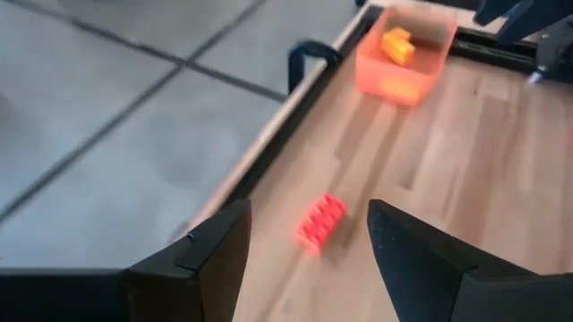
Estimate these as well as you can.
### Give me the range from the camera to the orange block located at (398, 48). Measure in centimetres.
52.3cm

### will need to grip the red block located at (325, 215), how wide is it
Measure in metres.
0.036m

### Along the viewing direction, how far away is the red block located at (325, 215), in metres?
0.342m

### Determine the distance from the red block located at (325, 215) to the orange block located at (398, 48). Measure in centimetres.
36.0cm

